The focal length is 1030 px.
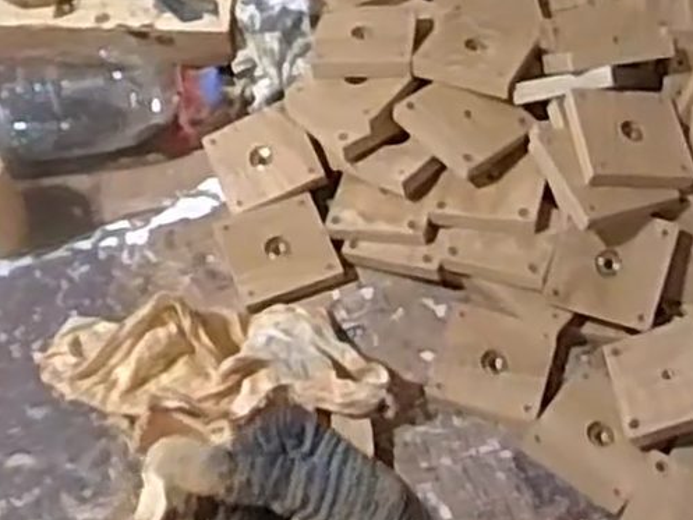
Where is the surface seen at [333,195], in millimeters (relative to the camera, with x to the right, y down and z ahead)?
(-10, -52, 835)

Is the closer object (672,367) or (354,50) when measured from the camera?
(672,367)

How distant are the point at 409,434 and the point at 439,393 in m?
0.04

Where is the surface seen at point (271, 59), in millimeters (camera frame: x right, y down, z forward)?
(-62, -168, 871)

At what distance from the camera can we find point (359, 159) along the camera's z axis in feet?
2.69

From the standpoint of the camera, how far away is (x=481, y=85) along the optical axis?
808mm

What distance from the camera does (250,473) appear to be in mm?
408

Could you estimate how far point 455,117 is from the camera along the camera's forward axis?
806mm

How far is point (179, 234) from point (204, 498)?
0.44 metres

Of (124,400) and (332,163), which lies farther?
(332,163)

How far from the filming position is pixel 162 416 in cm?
69.1

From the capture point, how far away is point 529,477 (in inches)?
28.33

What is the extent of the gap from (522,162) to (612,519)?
0.28 metres

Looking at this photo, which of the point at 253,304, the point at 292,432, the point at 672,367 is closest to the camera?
the point at 292,432

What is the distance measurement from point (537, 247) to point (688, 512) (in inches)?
8.73

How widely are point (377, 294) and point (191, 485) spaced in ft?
1.36

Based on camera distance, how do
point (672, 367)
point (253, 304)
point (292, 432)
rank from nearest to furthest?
point (292, 432)
point (672, 367)
point (253, 304)

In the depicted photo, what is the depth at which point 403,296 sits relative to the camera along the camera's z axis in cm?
81.5

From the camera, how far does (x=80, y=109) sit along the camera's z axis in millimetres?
846

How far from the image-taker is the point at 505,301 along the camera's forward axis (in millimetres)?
775

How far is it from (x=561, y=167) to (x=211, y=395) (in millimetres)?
299

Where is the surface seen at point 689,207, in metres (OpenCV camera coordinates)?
(0.255, -0.040, 0.749)

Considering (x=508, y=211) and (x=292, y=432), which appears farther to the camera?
(x=508, y=211)
